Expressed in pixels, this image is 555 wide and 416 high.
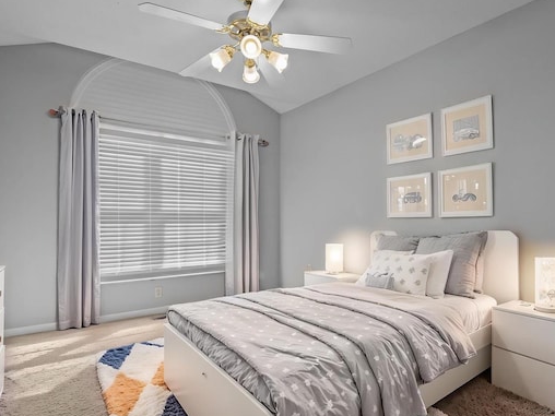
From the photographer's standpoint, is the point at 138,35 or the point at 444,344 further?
the point at 138,35

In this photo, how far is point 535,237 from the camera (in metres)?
2.40

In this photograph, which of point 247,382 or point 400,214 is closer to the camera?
point 247,382

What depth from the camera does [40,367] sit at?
2.63 metres

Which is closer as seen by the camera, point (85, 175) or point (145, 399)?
point (145, 399)

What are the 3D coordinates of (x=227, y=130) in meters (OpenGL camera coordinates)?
(-0.66, 1.03, -4.60)

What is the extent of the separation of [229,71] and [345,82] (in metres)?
1.31

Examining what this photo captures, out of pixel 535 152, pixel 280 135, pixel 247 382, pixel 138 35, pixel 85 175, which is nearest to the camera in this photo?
pixel 247 382

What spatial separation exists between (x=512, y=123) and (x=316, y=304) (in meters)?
2.01

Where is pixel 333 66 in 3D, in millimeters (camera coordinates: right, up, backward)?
(580, 1450, -3511)

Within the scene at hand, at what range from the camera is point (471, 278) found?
8.12ft

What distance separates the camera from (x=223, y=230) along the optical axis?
459 cm

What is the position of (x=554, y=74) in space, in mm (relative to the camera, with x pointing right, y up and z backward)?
(1936, 929, -2351)

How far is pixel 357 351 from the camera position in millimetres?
1520

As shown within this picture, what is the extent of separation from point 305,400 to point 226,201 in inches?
139

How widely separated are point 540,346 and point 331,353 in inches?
57.7

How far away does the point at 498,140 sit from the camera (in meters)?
2.63

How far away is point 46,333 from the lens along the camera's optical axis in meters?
3.38

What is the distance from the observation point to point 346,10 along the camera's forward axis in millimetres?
2575

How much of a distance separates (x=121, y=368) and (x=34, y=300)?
153 centimetres

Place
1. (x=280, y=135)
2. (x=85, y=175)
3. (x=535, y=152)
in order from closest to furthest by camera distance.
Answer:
1. (x=535, y=152)
2. (x=85, y=175)
3. (x=280, y=135)

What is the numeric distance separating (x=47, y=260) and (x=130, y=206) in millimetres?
959

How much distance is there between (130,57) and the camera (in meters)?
3.37
